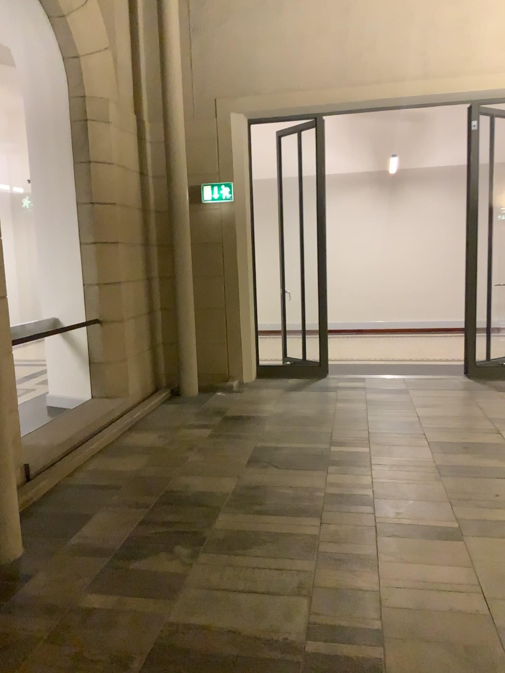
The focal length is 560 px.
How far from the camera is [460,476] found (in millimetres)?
3729

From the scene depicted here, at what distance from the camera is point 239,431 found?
489cm

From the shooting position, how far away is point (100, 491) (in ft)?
12.1

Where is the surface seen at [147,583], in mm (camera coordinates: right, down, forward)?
(-489, 1195, 2631)

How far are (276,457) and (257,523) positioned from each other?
1042 millimetres

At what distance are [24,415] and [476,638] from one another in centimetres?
324

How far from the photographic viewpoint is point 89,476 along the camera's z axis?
3953 millimetres

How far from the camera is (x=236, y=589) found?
2570 mm

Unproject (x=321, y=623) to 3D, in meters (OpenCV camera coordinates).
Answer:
(0.29, 1.22, 2.32)

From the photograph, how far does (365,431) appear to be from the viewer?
4699 millimetres

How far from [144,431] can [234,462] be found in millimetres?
1183

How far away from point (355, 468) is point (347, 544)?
41.1 inches

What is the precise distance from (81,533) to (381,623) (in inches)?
66.4

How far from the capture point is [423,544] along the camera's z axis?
2898mm

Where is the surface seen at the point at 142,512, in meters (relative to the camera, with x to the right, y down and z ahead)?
(-0.66, 1.10, 3.36)

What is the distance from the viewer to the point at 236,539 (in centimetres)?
302

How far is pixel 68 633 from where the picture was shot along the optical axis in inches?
90.8
